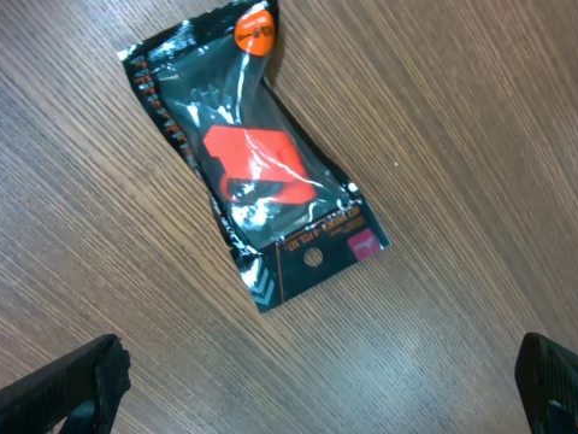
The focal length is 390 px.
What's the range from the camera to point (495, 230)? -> Roughly 23.9 cm from the viewpoint.
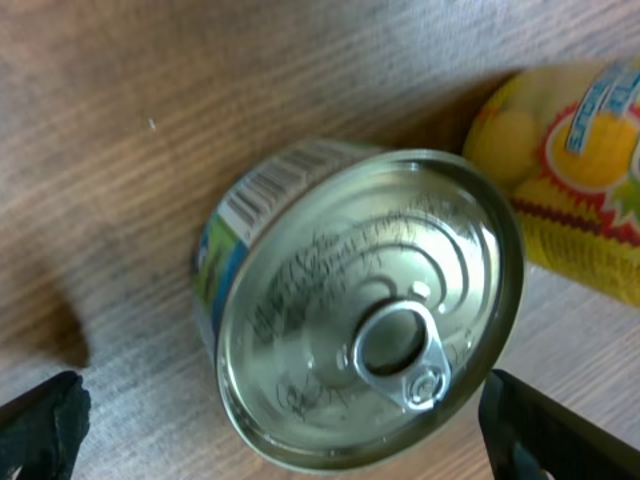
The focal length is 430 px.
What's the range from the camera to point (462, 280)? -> Roughly 10.2 cm from the viewpoint.
